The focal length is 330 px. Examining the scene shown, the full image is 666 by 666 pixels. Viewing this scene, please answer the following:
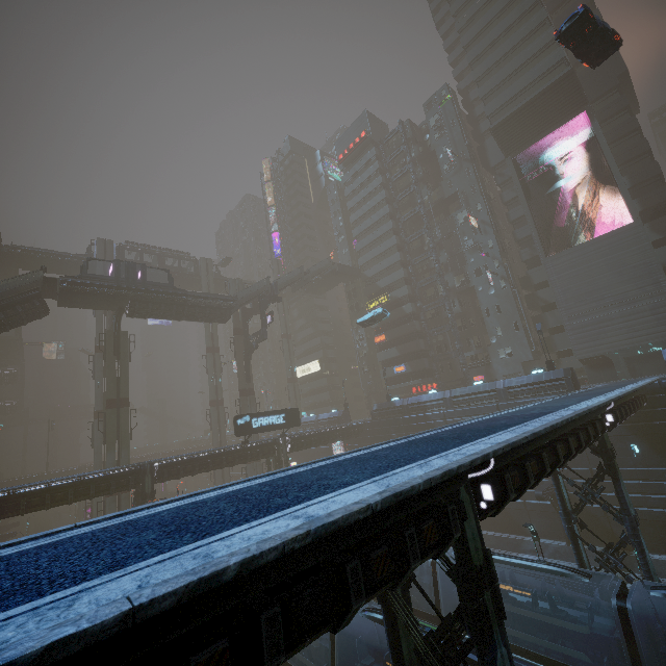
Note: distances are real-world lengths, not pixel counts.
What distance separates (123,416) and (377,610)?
34395 mm

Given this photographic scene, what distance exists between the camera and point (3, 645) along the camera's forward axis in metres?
2.23

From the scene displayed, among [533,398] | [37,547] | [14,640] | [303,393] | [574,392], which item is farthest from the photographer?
[303,393]

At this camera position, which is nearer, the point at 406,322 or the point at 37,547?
the point at 37,547

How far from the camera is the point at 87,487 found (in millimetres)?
25953

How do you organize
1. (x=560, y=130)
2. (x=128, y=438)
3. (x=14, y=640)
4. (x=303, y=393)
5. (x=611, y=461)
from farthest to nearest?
(x=303, y=393) → (x=560, y=130) → (x=128, y=438) → (x=611, y=461) → (x=14, y=640)

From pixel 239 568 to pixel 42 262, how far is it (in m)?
61.9

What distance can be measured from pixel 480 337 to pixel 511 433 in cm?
4672

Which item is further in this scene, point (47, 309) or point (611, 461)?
point (47, 309)

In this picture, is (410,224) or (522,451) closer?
(522,451)

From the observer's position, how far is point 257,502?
5250mm

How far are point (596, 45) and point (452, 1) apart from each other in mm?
41248

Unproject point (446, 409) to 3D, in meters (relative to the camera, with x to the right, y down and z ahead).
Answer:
(12.73, 8.54, 37.19)

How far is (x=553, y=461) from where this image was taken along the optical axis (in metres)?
10.5

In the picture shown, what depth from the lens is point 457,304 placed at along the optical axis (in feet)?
163

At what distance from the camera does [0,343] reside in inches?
2633

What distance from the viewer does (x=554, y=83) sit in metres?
37.3

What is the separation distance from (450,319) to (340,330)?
3268 centimetres

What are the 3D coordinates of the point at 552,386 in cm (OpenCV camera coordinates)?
(1967, 481, 2991)

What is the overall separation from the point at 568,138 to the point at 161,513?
70.3 metres

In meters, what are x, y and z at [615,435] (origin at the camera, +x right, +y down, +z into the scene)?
(22.01, 7.98, 25.94)

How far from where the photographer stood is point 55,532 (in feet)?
18.3

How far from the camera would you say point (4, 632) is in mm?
2361
